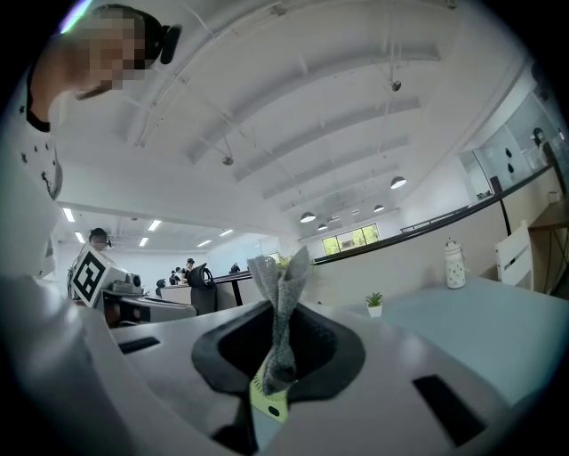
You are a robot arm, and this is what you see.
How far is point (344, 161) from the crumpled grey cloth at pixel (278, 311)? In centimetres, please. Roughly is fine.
Around 466cm.
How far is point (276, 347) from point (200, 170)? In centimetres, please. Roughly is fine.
Around 365cm.
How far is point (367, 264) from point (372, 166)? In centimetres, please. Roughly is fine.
Around 501cm.
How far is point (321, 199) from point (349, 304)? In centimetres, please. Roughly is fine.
Around 544cm.
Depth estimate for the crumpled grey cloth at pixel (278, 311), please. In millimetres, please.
Around 90mm.
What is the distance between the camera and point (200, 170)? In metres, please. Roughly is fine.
Around 2.72m.
